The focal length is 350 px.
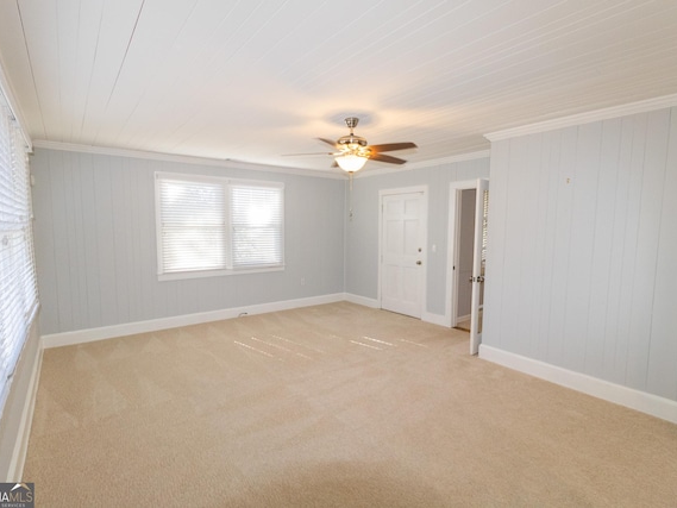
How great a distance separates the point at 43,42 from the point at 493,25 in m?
2.39

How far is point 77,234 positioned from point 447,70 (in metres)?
4.61

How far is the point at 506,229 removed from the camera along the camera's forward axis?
3.85 meters

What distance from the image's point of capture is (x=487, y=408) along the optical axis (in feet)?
9.73

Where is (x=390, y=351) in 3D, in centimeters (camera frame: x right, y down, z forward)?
(64, 118, 429)

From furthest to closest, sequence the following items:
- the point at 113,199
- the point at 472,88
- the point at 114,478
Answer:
the point at 113,199
the point at 472,88
the point at 114,478

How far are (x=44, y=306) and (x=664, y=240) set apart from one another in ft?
20.9

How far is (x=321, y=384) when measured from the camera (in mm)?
3391

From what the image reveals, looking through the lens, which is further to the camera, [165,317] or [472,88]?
[165,317]

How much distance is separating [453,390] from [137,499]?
255cm

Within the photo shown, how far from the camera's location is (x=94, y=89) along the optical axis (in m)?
2.62

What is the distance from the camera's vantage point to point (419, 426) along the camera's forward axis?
2700 millimetres

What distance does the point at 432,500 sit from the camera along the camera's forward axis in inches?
78.2

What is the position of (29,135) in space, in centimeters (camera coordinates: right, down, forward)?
(-330, -127, 379)

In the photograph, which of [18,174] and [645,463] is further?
[18,174]

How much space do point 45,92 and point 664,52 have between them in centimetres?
413

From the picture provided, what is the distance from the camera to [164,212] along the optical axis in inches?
198

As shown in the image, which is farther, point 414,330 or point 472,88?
point 414,330

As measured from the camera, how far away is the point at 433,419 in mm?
2797

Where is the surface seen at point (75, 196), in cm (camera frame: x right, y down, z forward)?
(-325, -71, 440)

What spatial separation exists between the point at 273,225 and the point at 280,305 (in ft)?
4.58

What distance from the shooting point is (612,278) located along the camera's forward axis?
3.13 m

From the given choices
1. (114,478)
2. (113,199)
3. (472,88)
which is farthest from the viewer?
(113,199)
